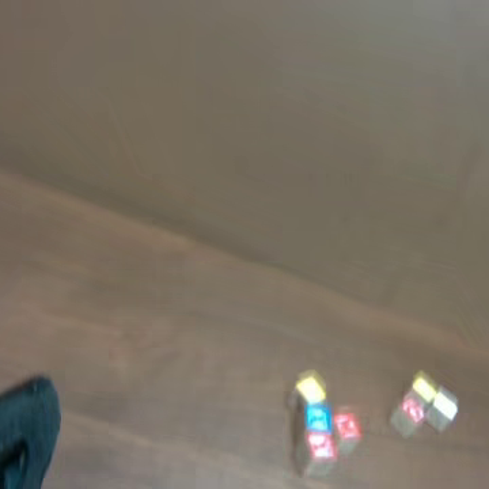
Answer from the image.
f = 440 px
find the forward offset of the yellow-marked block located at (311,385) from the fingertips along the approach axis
33 cm
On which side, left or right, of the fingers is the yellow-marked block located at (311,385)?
right
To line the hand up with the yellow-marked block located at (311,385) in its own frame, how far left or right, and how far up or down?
right 3 cm and down 31 cm
